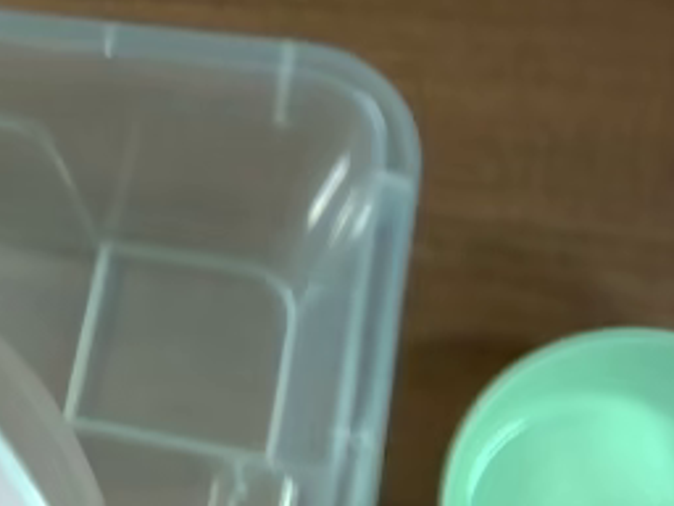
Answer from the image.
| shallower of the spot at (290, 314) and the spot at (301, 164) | spot at (301, 164) |
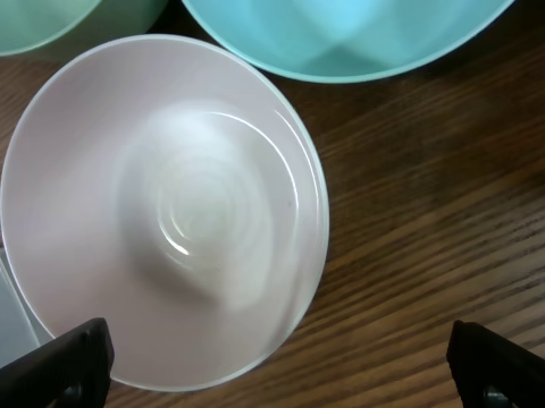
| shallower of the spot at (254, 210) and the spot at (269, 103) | spot at (269, 103) |
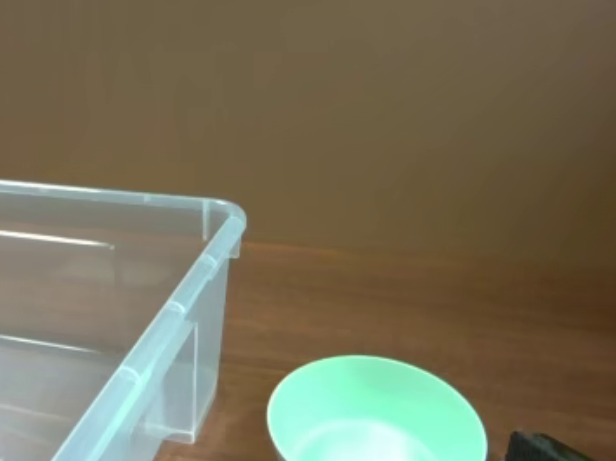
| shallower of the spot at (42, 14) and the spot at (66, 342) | spot at (66, 342) |
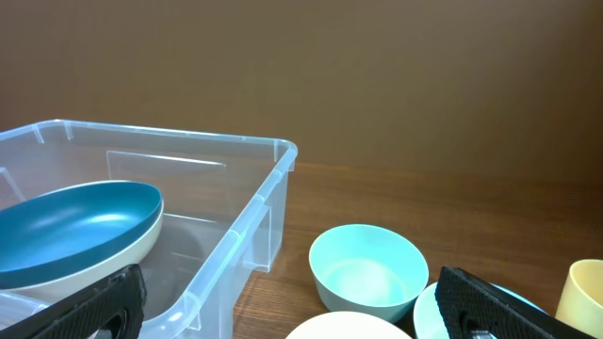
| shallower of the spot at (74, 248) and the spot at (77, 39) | spot at (74, 248) |
